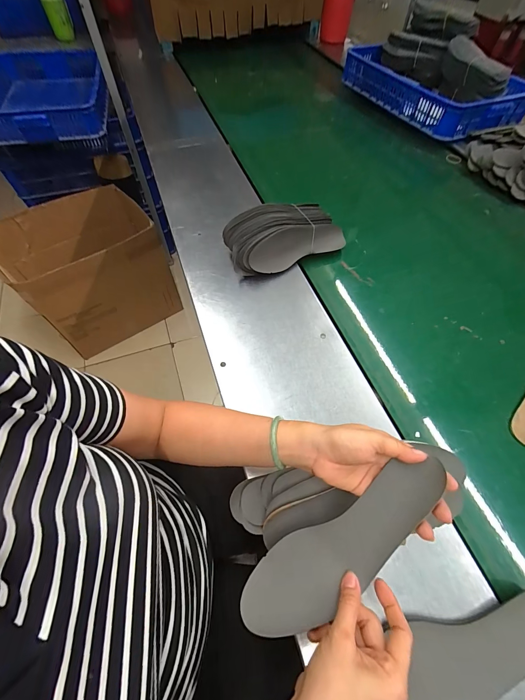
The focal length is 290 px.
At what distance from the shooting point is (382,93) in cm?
108.8

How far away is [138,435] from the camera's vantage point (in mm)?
333

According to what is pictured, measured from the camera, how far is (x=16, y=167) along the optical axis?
50.07 inches

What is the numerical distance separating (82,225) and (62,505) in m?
1.41

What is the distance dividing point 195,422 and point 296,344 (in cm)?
25.2

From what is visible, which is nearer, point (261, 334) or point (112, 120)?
point (261, 334)

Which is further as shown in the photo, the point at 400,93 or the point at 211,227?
the point at 400,93

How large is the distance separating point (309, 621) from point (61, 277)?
3.846 ft

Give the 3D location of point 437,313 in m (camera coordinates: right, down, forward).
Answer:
(0.368, -0.076, 0.605)

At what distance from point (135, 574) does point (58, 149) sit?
1.58 metres

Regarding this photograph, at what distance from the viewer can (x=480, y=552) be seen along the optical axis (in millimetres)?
389

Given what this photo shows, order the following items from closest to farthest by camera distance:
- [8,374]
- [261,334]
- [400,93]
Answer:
[8,374], [261,334], [400,93]

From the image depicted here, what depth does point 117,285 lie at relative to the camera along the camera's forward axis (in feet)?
3.86

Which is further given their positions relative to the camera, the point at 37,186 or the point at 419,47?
the point at 37,186

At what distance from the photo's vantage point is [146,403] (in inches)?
14.07

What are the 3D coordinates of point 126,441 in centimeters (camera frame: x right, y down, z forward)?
(-14.9, 10.0, 31.5)

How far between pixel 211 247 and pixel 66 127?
0.86m

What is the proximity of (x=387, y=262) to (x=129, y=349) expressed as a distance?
1215mm

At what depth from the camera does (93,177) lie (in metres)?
1.30

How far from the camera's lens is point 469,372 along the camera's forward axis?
0.54 metres

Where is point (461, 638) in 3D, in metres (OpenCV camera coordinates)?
(0.222, 0.322, 0.320)

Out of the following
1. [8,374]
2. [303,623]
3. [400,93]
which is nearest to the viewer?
[8,374]

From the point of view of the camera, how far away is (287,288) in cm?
62.4
